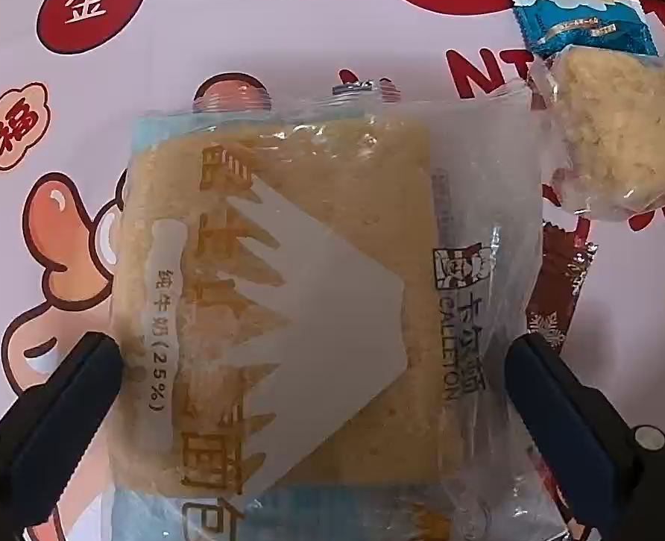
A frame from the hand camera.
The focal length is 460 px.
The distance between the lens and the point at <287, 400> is 10.7 cm.
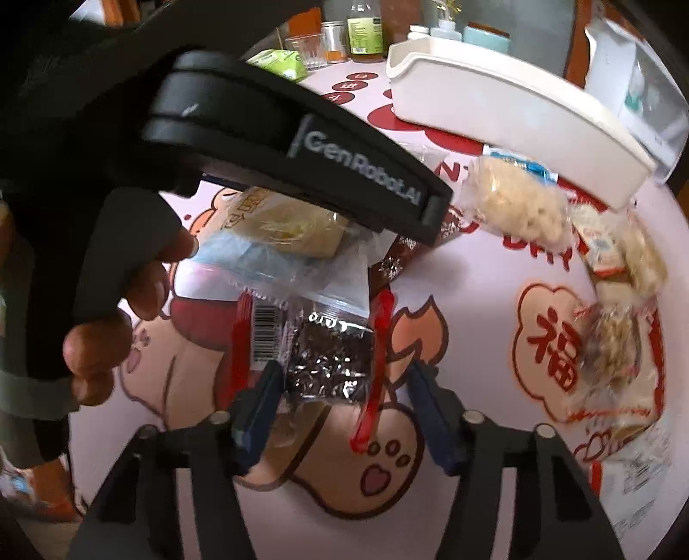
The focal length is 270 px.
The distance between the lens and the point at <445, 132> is 22.5 cm.
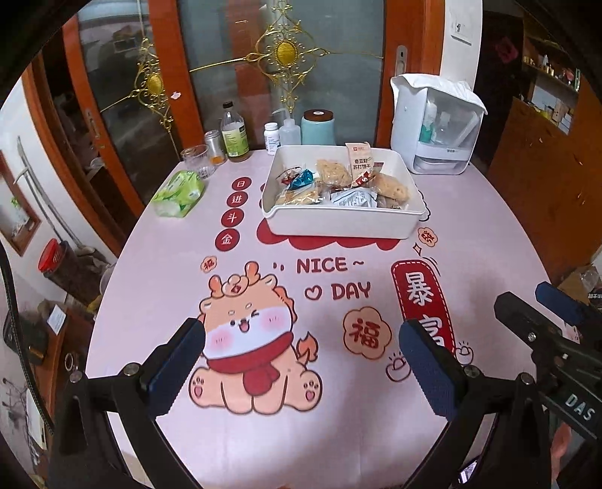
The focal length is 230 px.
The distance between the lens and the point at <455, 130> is 48.3 cm.
